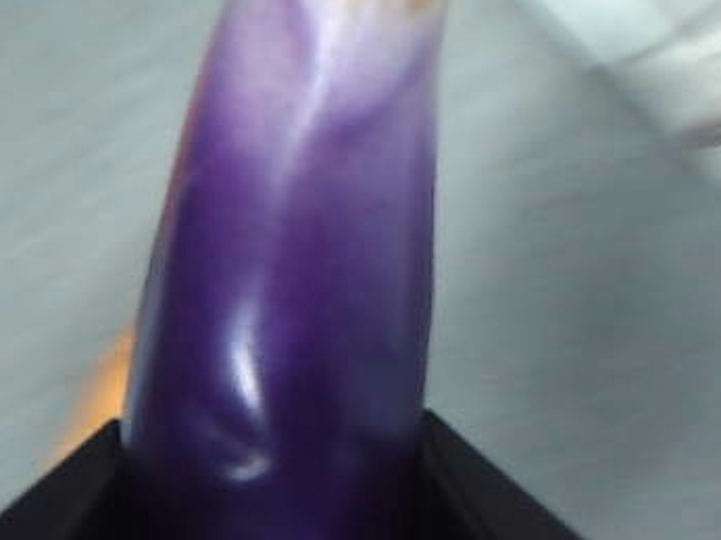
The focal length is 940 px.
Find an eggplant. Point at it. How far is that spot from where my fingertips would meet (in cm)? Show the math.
Where the fingertips would meet: at (272, 447), depth ≈ 12.3 cm
Eggplant: at (274, 407), depth ≈ 8.6 cm
Ahead = object depth - fingertip depth = 8.6 - 12.3 = -3.7 cm
Right of the fingertips ≈ 0.0 cm
Down from the fingertips ≈ -1.3 cm
Straight-line distance = √(ahead² + right² + down²) = √((-3.7)² + 0.0² + (-1.3)²) = 3.9 cm
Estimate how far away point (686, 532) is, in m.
0.37
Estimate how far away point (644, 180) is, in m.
0.39
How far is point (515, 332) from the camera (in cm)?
37.3
